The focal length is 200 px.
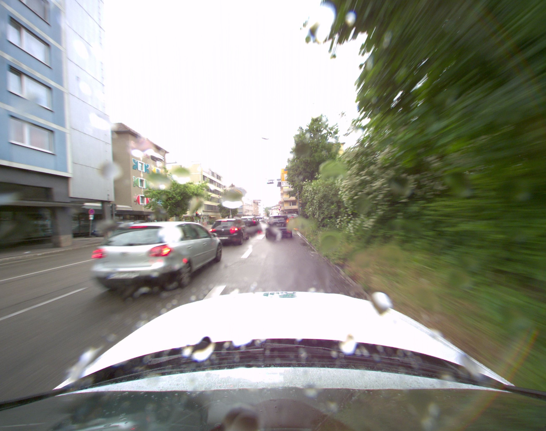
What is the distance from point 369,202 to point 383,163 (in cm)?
258

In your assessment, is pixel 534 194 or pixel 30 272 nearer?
pixel 534 194

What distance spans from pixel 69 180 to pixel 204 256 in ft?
49.3

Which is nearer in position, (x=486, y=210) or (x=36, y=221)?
(x=486, y=210)

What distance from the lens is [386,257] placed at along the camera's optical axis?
424 cm

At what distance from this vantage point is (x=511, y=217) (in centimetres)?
217

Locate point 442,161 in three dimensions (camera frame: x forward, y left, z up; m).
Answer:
(2.05, -1.66, 0.53)

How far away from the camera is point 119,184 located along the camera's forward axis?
31245 mm

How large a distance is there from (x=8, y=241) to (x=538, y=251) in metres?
23.4

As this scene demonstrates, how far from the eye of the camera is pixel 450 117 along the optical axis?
67.8 inches

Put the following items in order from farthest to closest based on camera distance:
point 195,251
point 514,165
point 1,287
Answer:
point 1,287 → point 195,251 → point 514,165

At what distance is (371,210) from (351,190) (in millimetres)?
1160

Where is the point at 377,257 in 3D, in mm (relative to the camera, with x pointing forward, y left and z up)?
(4371, -2161, -916)

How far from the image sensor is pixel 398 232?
14.6 ft

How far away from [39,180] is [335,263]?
17.6 metres

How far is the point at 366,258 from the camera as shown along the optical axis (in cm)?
448

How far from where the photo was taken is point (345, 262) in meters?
5.68

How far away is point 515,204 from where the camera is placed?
2154 millimetres

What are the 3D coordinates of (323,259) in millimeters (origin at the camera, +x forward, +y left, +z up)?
(6926, -1572, -1506)

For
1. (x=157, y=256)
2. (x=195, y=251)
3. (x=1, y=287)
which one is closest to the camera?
(x=157, y=256)

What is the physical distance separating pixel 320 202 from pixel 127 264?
8.72m

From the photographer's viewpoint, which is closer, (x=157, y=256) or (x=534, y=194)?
(x=534, y=194)

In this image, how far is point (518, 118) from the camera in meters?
1.27
